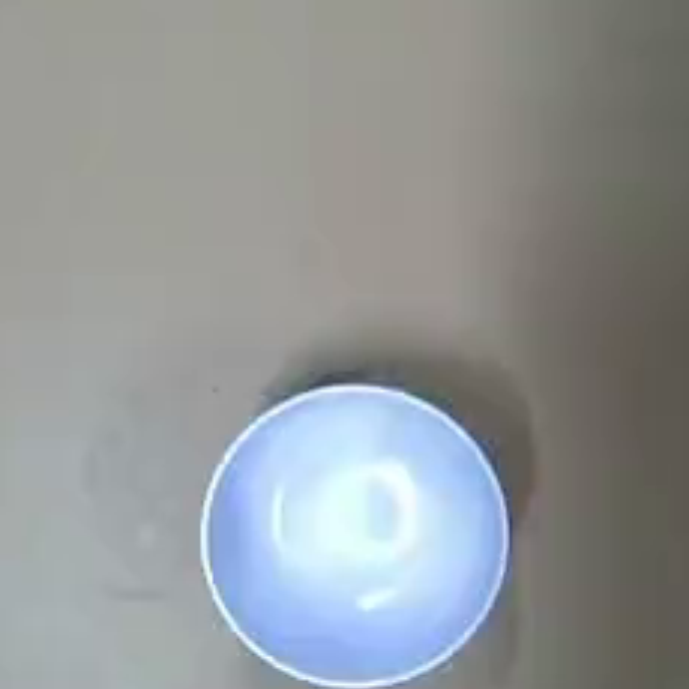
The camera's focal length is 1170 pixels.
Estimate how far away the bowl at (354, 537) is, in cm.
53.3
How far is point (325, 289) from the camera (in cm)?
56.7
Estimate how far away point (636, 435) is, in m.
0.576
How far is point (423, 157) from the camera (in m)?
0.563
